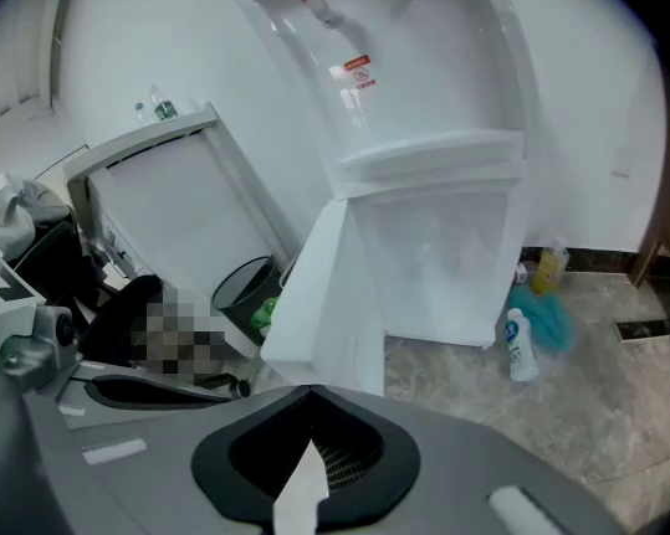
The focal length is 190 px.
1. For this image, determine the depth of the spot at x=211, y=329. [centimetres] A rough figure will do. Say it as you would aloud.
forty-nine centimetres
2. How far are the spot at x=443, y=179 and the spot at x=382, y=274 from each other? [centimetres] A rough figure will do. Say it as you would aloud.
twenty-two centimetres
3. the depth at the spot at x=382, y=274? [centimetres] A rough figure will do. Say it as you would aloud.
thirty-nine centimetres
